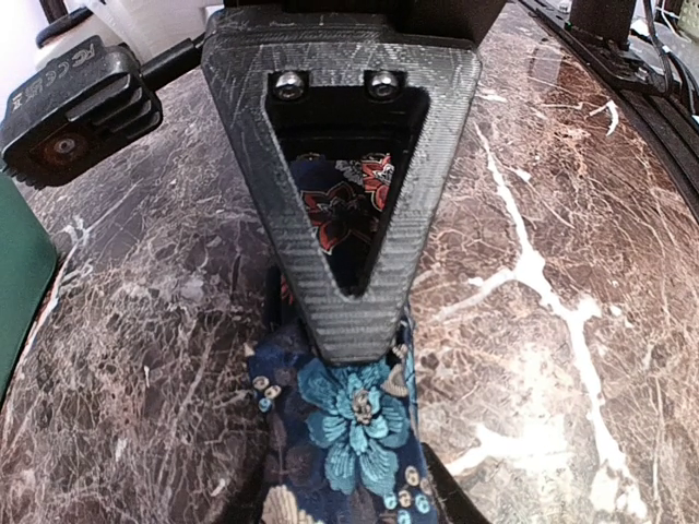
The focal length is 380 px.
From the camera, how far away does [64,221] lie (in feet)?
0.606

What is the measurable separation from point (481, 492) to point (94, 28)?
17.3cm

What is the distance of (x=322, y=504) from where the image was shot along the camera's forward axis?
0.064 m

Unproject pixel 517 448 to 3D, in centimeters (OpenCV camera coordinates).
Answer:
(5.3, 5.5, 9.4)

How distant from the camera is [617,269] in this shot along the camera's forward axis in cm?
12.5

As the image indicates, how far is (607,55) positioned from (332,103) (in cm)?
31.6

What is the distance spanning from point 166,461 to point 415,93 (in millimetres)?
128

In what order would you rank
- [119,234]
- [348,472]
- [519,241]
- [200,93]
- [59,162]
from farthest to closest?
[200,93] → [119,234] → [519,241] → [59,162] → [348,472]

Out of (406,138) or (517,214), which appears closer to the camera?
(406,138)

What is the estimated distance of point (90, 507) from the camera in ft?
0.297

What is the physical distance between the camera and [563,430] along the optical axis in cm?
9.4

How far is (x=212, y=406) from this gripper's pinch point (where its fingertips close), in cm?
4.9

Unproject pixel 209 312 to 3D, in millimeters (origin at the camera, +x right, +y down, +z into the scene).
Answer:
(-50, 19, 135)

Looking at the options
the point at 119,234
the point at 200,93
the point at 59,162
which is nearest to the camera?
the point at 59,162

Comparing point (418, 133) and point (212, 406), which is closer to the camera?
point (418, 133)

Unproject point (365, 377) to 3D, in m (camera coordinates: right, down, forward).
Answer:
(0.006, 0.025, 0.082)

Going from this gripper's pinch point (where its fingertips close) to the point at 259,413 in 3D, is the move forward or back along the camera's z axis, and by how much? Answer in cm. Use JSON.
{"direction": "forward", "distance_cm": 1.8}

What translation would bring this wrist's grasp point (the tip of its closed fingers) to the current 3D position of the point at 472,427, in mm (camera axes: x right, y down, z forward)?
(37, -5, 8)

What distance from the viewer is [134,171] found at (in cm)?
20.2

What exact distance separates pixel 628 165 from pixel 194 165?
0.245 m

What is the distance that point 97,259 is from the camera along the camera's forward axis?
0.528 feet

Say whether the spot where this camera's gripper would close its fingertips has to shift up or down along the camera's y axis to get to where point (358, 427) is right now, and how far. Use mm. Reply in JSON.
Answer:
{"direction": "up", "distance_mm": 19}

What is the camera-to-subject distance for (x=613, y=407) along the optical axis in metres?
0.094

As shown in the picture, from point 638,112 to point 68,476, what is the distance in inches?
14.78

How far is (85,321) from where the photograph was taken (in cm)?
13.9

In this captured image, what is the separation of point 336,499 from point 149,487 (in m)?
0.074

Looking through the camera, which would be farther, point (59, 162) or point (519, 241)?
point (519, 241)
